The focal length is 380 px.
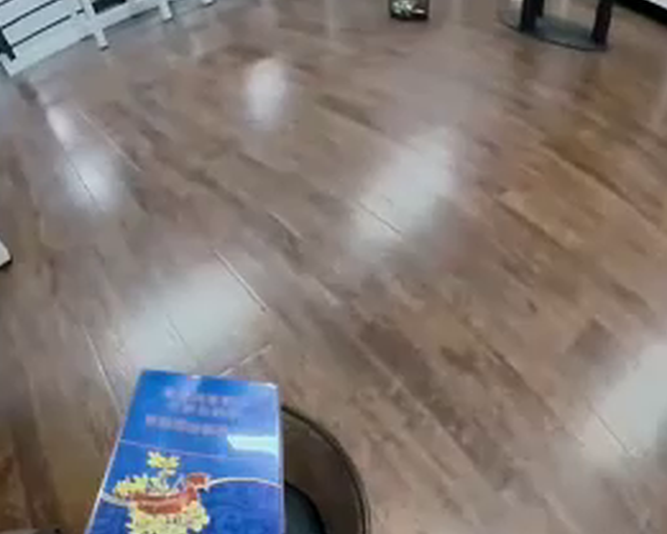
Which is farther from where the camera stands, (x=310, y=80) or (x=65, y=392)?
(x=310, y=80)

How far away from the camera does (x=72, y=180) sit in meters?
1.085

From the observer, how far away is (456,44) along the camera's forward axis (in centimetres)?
161.7

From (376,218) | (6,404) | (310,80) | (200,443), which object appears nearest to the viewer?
(200,443)

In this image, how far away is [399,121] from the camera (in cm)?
117.4

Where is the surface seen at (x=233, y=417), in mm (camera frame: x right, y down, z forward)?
(-28, 45, 107)

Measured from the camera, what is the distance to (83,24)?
8.168ft

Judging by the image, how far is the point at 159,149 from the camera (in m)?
1.145

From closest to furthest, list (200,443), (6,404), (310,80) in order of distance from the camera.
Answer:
(200,443)
(6,404)
(310,80)

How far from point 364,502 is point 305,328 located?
0.438 meters

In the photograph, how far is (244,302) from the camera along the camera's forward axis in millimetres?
734

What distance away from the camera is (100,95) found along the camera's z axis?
1561 mm

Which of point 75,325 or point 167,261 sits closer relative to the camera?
point 75,325

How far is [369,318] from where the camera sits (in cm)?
71.5

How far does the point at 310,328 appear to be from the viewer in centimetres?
69.7

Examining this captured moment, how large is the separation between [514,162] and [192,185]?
2.723 feet

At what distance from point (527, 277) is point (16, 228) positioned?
1.349 meters

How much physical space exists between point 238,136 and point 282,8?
147.5 centimetres

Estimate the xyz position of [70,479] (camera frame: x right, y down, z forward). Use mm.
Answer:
(-421, 353, 473)

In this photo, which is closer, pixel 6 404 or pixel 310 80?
pixel 6 404

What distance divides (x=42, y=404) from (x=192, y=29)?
7.401 feet

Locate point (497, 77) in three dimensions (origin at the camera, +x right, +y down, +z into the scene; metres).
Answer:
(0.592, -0.653, 1.393)

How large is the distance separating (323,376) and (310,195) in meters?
0.470
